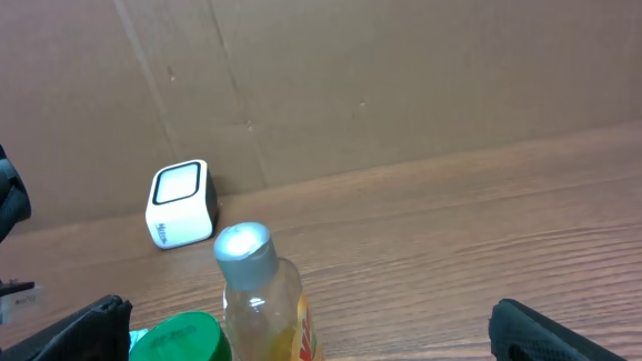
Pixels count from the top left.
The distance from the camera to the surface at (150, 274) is nineteen inches.
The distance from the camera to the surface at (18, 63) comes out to twenty-three inches.
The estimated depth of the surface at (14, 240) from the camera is twenty-eight inches.
